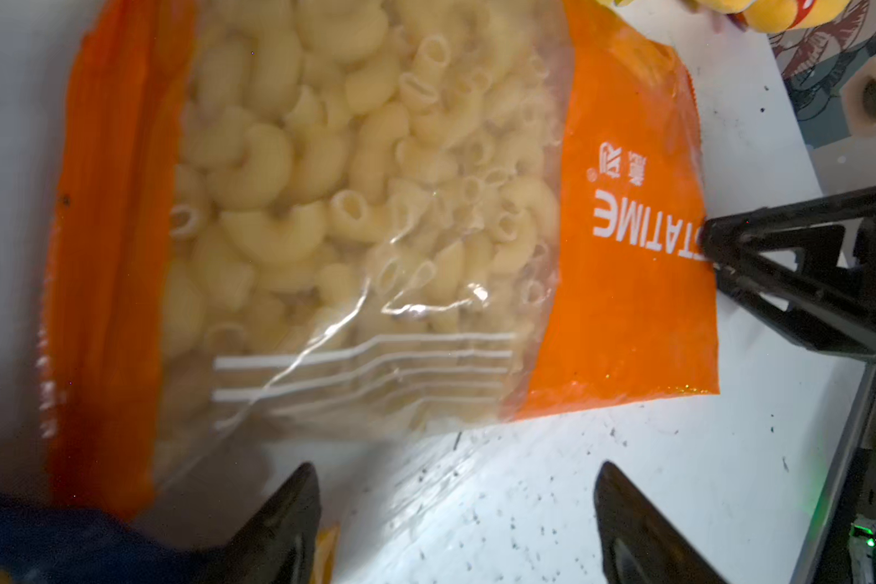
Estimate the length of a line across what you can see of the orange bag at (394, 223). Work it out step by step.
Physical size ≈ 23.0 cm
Opposite edges: (53, 231), (703, 216)
Size in the image = √((703 - 53)² + (231 - 216)²) = 650 px
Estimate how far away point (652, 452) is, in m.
0.192
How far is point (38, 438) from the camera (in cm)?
8.5
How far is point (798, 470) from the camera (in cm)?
26.7
